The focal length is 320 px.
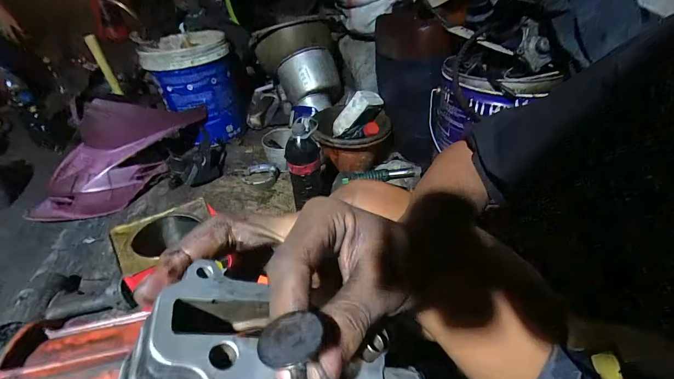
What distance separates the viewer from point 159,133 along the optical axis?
1063 mm

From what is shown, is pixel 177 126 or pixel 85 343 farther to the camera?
pixel 177 126

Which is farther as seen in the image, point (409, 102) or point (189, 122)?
point (189, 122)

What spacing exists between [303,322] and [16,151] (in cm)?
192.9

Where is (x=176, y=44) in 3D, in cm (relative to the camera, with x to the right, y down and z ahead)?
(-59.1, -53.7, 117.1)

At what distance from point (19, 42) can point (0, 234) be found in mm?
1277

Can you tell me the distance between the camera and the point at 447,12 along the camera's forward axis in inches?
33.54

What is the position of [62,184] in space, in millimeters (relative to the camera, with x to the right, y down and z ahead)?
(-827, -16, 955)

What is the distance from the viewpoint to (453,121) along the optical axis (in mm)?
756

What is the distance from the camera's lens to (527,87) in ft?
2.108

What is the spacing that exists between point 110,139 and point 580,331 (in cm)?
123.4

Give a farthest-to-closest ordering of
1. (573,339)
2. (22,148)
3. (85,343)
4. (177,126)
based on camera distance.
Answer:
(22,148), (177,126), (573,339), (85,343)

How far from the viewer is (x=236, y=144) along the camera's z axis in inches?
48.80

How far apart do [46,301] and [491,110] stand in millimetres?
1012

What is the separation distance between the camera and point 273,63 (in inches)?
50.72

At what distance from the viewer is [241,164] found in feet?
3.842

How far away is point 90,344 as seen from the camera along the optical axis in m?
0.219

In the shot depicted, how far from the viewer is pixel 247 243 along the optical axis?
170 millimetres

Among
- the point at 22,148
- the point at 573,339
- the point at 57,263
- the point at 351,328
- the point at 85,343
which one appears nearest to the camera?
the point at 351,328

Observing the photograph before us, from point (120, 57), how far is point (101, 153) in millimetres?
495

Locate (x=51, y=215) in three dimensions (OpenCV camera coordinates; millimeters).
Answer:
(-878, 80, 977)

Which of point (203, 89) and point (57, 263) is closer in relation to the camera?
point (57, 263)

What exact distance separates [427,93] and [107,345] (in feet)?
3.118
